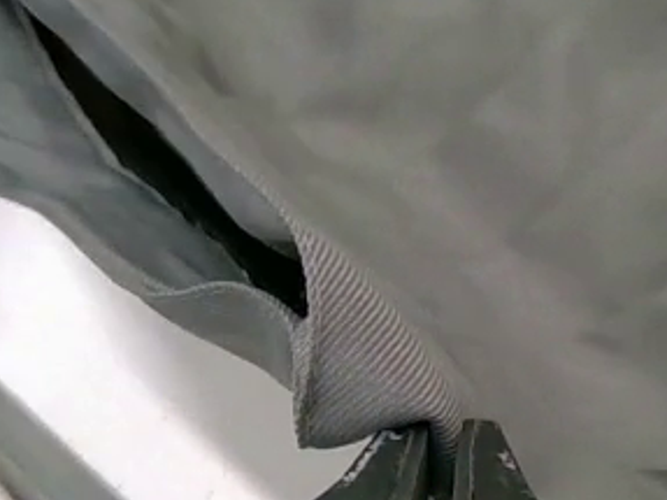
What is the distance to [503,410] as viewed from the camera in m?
0.292

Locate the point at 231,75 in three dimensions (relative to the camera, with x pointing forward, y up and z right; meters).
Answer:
(0.380, 0.069, -0.039)

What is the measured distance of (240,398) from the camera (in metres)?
0.360

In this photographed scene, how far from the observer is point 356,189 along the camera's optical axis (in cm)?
34.6

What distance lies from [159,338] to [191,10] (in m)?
0.138

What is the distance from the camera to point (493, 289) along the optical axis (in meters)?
0.313

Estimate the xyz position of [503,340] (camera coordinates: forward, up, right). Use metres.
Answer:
(0.304, -0.031, 0.059)

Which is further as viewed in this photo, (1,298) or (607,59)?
(1,298)

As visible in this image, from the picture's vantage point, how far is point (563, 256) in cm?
30.7

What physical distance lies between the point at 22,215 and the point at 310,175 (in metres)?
0.163

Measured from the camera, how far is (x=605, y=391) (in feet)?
0.935

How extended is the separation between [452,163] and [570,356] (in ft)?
0.288

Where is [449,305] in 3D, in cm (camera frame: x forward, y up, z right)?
(31.5, -2.0, 4.2)

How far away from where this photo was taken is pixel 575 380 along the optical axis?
0.290 m

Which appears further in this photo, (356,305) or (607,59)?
(607,59)

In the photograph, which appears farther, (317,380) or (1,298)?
(1,298)

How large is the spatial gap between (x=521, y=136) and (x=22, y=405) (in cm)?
24.7

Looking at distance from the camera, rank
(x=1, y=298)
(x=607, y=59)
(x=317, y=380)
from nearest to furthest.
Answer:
1. (x=317, y=380)
2. (x=607, y=59)
3. (x=1, y=298)

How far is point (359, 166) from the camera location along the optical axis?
351mm

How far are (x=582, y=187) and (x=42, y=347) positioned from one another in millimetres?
247

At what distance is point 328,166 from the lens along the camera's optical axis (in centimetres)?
35.4

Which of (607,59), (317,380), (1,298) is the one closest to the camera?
(317,380)

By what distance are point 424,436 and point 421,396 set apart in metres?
0.011
